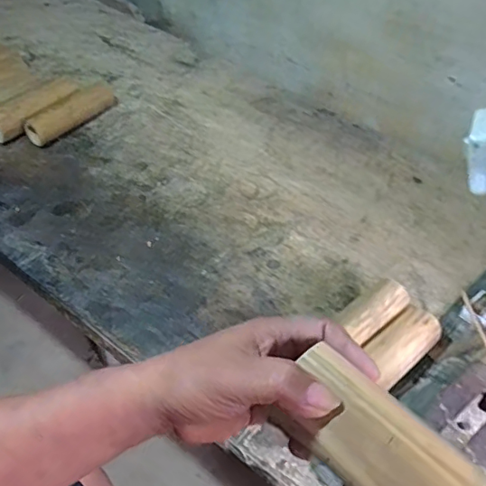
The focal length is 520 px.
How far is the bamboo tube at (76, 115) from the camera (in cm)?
96.8
